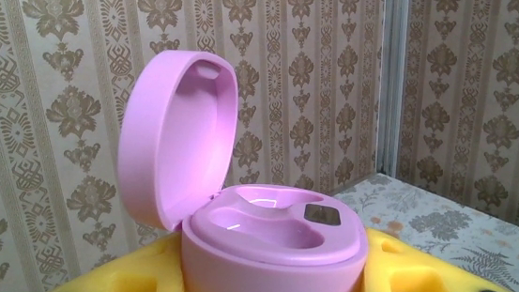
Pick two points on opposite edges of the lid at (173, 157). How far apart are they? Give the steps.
True span ≈ 3.6 cm
Edge pixels: (161, 227), (192, 52)
Span in pixels = √((192 - 161)² + (227 - 52)²) = 178 px
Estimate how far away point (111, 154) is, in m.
0.547
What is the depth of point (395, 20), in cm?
85.8
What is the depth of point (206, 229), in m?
0.069
